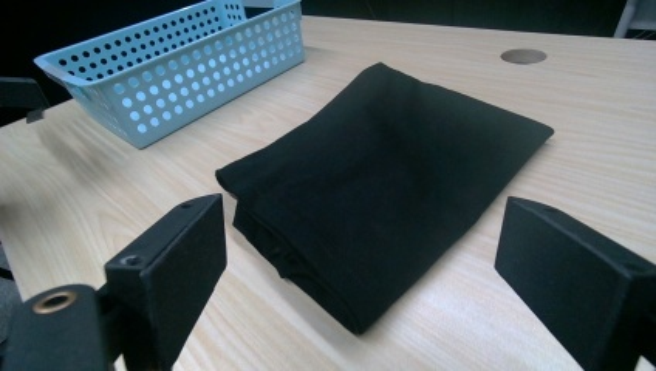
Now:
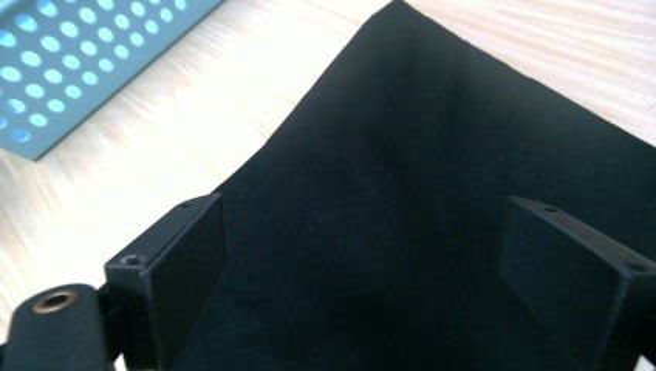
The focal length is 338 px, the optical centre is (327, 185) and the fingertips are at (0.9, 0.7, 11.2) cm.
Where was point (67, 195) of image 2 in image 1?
[165, 163]
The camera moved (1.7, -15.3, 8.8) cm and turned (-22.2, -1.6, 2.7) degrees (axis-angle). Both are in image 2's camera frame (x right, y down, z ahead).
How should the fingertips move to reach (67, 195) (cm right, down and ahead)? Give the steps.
Same point in image 1: (165, 163)
Lens distortion: small
With the camera's turn undone = (165, 163) rotated by (22.2, 1.6, -2.7) degrees = (156, 31)
Disparity in y = 31 - 195 = -164 px
Pixels from centre = 31 - 185 = -154 px
Depth = (focal length * move down - pixels from centre * move ahead) / disparity = (338 * (-15.3) - (-154) * 8.8) / (-164) = (-5171.4 - (-1355.2)) / (-164) = -3816.2 / (-164) = 23.3 cm
Right of the camera: about -18.2 cm
Down from the camera: about 0.7 cm
Offset = (right, down, depth) - fingertips = (-18.2, 0.7, 23.3) - (0.9, 0.7, 11.2) = (-19.1, 0.0, 12.1) cm
Between the fingers? no
